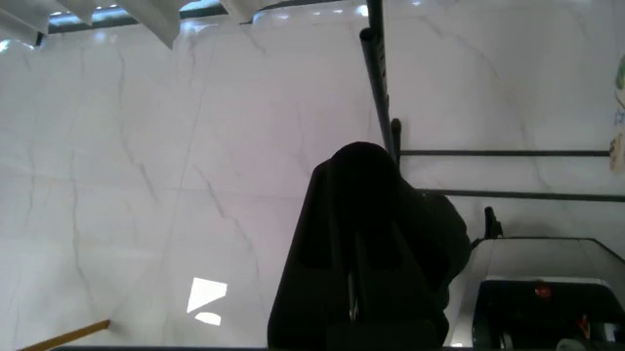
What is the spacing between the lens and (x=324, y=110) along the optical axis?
128.0 cm

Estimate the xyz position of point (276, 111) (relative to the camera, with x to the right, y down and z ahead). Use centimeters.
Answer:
(-14.2, -27.3, 133.3)

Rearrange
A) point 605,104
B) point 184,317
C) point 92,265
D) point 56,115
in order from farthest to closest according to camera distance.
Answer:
point 56,115, point 92,265, point 184,317, point 605,104

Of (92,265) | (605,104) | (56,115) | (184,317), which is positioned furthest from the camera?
(56,115)

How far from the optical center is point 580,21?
3.621ft

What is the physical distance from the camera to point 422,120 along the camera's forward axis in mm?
1169

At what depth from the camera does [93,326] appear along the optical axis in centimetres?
123.3

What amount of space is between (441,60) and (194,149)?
3.528 ft

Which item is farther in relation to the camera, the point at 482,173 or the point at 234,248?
the point at 234,248

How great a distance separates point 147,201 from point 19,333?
855 millimetres

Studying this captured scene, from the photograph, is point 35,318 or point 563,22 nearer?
point 563,22

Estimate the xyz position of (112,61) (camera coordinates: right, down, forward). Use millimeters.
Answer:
(-1038, -603, 1645)

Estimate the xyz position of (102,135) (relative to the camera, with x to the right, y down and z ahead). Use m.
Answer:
(-1.029, -0.206, 1.548)

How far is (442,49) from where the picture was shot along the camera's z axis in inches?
47.84

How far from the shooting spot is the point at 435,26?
4.090 feet

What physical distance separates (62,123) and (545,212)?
2.183 meters

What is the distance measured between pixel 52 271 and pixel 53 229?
19.7 centimetres

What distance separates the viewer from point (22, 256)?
4.970 feet

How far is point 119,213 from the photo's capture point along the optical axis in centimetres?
141.5

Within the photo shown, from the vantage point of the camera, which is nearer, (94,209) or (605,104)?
(605,104)

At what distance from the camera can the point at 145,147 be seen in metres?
1.458

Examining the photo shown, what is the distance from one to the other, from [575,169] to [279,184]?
0.998 m

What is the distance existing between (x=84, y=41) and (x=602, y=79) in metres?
2.367
